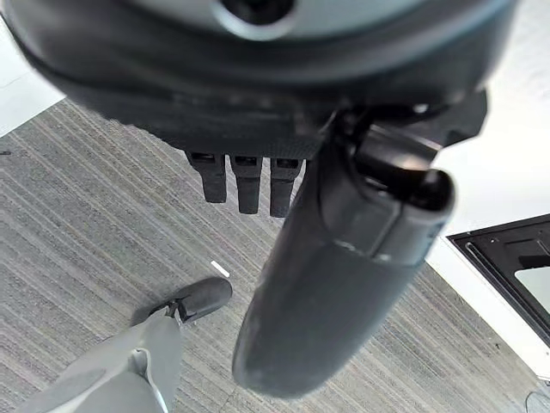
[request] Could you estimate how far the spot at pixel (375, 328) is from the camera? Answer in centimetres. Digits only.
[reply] 6.8
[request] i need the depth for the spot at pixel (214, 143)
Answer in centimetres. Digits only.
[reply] 7.7
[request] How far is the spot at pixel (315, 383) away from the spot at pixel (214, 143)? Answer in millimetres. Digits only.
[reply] 79
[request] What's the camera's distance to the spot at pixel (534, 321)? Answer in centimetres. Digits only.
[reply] 72.3
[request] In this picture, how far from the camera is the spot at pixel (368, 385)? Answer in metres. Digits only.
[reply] 0.642
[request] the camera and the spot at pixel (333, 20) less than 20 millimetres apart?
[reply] no
